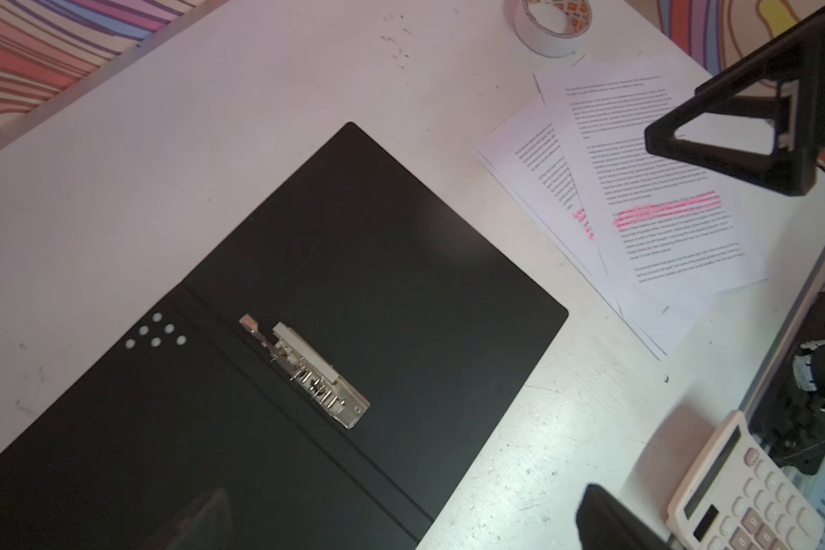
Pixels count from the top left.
The metal spine clip lies ahead of the gripper tips, along the gripper axis, by 19.4 centimeters.
Compared with the fingertips, the metal spine clip sits off to the side by 4.9 centimeters to the left.
